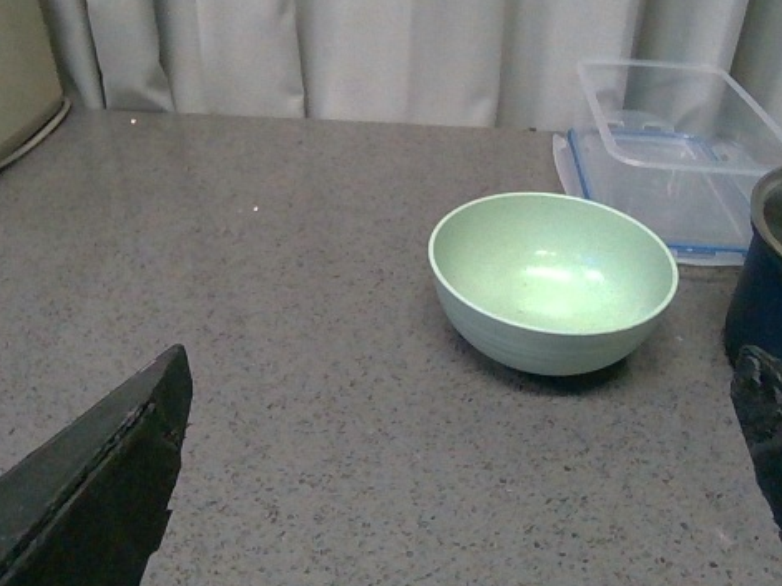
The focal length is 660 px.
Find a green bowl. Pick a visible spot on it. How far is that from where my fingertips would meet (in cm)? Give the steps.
Where the fingertips would meet: pixel (446, 362), depth ≈ 10.0 cm
Green bowl: pixel (557, 284), depth ≈ 42.2 cm
Forward = object depth − fingertip depth = 42.2 − 10.0 = 32.2 cm
Right of the fingertips ≈ 9.6 cm
Down from the fingertips ≈ 2.3 cm
Total distance = √(forward² + right² + down²) = √(32.2² + 9.6² + 2.3²) = 33.7 cm
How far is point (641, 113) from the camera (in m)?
0.661
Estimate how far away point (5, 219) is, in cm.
52.1
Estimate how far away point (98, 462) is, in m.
0.074
